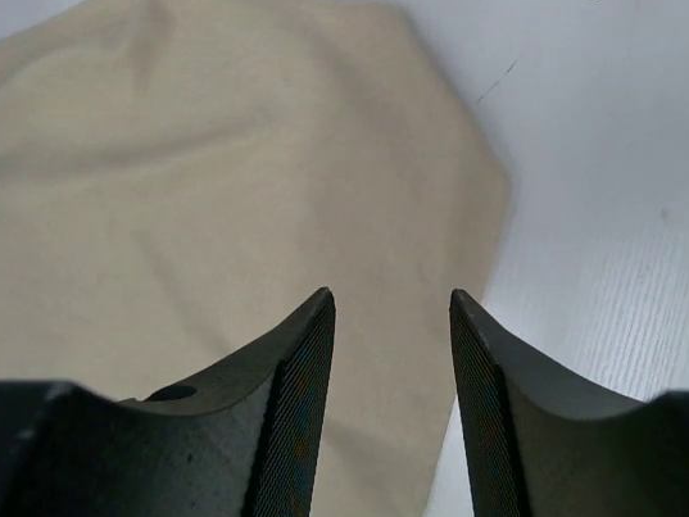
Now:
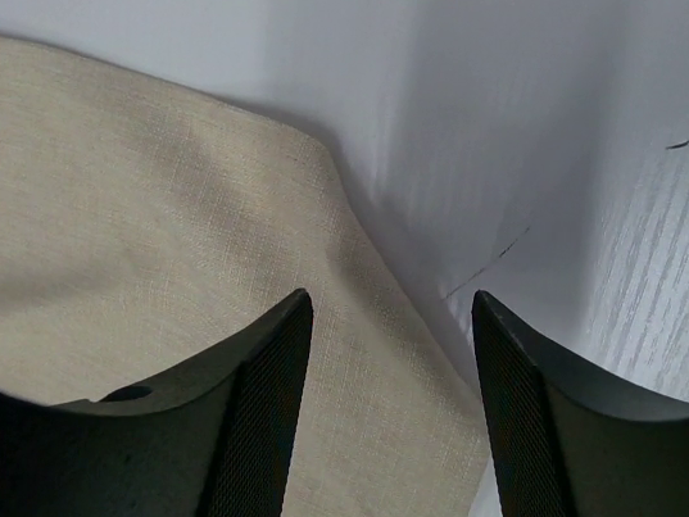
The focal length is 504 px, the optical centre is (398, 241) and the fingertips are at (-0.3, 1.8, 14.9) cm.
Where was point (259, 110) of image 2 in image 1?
[353, 0]
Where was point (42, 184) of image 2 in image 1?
[202, 71]
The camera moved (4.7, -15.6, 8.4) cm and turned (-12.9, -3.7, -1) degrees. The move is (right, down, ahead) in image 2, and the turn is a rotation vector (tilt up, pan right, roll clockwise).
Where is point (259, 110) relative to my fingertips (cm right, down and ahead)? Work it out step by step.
Match in image 1: (353, 0)
Lens distortion: small
Without the rotation = (353, 0) rotated by (12.9, 3.7, 1) degrees = (387, -159)
Disparity in y = -159 - 110 = -269 px
Pixels from centre = -159 - 241 = -400 px
Depth = (focal length · move down - pixels from centre · move ahead) / disparity = (504 · (-15.6) - (-400) · 8.4) / (-269) = (-7862.4 - (-3360)) / (-269) = -4502.4 / (-269) = 16.7 cm
Right of the camera = (x - centre x) · depth / focal length = (259 - 398) · 16.7 / 504 = -4.6 cm
Down from the camera = (y - centre y) · depth / focal length = (110 - 241) · 16.7 / 504 = -4.3 cm
Offset = (right, down, depth) - fingertips = (-4.6, -4.3, 16.7) - (-0.3, 1.8, 14.9) = (-4.3, -6.1, 1.8) cm
Is that point where the fingertips would close? no
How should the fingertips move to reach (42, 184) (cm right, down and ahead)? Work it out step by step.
Match in image 1: (202, 71)
Lens distortion: small
Without the rotation = (202, 71) rotated by (12.9, 3.7, 1) degrees = (224, -66)
Disparity in y = -66 - 184 = -250 px
Pixels from centre = -66 - 241 = -307 px
Depth = (focal length · move down - pixels from centre · move ahead) / disparity = (504 · (-15.6) - (-307) · 8.4) / (-250) = (-7862.4 - (-2578.8)) / (-250) = -5283.6 / (-250) = 21.1 cm
Right of the camera ≈ -15.1 cm
Down from the camera ≈ -2.5 cm
Offset = (right, down, depth) - fingertips = (-15.1, -2.5, 21.1) - (-0.3, 1.8, 14.9) = (-14.8, -4.3, 6.2) cm
Is that point where the fingertips would close? no
